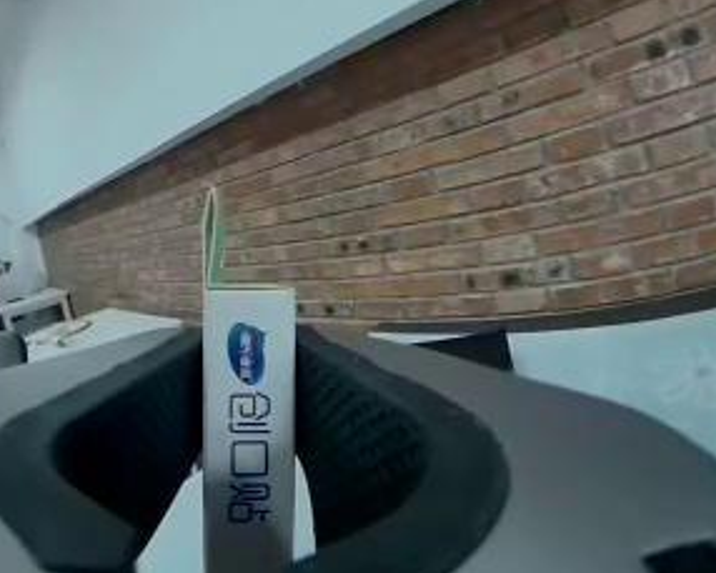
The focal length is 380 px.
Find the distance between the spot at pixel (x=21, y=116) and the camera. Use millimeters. About 1960mm.
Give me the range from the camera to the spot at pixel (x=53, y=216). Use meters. About 2.322m.
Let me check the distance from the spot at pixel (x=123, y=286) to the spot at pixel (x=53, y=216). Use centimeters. About 125.7cm.
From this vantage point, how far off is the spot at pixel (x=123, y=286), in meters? About 1.856m.
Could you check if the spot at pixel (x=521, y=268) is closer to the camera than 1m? Yes.
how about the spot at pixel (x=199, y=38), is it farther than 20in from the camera Yes.
